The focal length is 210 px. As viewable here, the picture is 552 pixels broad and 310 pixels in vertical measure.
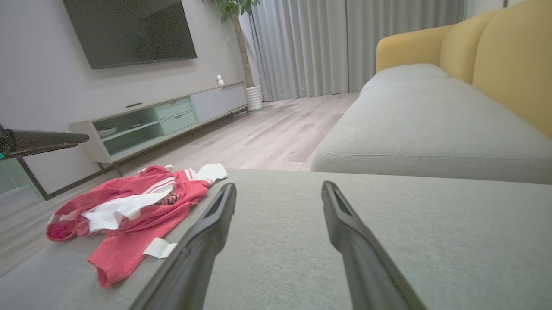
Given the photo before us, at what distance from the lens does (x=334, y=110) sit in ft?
8.44

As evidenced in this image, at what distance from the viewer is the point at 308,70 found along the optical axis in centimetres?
365.1

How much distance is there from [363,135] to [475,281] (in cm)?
48.7

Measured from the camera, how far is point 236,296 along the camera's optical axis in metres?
0.21

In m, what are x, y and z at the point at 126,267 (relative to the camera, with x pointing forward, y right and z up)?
(0.271, -0.196, -0.125)

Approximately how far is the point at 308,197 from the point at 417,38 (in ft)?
8.92

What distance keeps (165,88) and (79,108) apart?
2.901 ft

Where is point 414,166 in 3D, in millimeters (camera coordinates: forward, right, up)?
(499, 328, 13)

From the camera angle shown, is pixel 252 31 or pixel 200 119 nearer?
pixel 200 119

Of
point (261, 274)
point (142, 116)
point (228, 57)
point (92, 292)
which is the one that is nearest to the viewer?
point (261, 274)

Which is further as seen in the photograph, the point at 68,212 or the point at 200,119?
the point at 200,119

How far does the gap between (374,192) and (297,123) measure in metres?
2.03

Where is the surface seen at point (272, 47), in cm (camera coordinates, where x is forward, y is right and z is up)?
(373.6, -7.1, 221.1)

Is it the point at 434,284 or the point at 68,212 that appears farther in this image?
the point at 68,212

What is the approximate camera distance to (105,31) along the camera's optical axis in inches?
70.94

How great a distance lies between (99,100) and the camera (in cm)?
186.3

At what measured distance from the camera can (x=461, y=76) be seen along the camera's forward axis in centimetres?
126.2

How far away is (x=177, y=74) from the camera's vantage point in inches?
99.64

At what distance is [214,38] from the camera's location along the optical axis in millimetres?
2979

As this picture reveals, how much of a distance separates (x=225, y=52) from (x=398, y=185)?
11.602 ft

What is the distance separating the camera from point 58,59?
5.206 feet

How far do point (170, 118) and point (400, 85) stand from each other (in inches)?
80.21

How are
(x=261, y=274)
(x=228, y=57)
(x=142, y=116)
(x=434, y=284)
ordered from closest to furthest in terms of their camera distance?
(x=434, y=284), (x=261, y=274), (x=142, y=116), (x=228, y=57)
